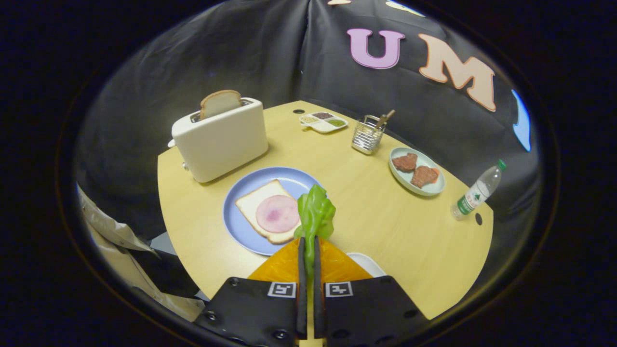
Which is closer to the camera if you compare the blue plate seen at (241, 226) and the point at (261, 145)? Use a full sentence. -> Comparing the blue plate seen at (241, 226) with the point at (261, 145), the nearer to the camera is the blue plate seen at (241, 226).
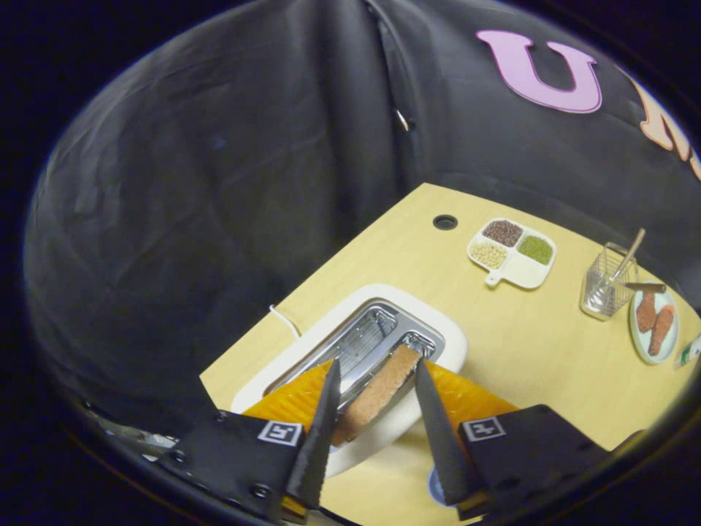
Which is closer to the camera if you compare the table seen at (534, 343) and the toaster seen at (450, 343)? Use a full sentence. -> Comparing the table seen at (534, 343) with the toaster seen at (450, 343), the nearer to the camera is the toaster.
